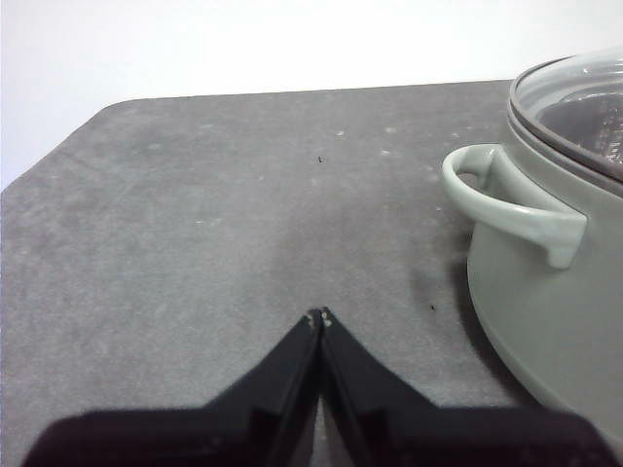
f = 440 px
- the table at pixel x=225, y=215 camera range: 413 mm.
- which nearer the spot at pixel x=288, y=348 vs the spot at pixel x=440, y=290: The spot at pixel x=288, y=348.
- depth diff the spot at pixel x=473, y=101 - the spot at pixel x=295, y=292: 332 mm.
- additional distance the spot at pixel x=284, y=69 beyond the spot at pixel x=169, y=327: 431 mm.
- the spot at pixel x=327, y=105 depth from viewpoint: 672 mm.
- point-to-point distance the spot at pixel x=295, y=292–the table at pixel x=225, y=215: 132 mm.
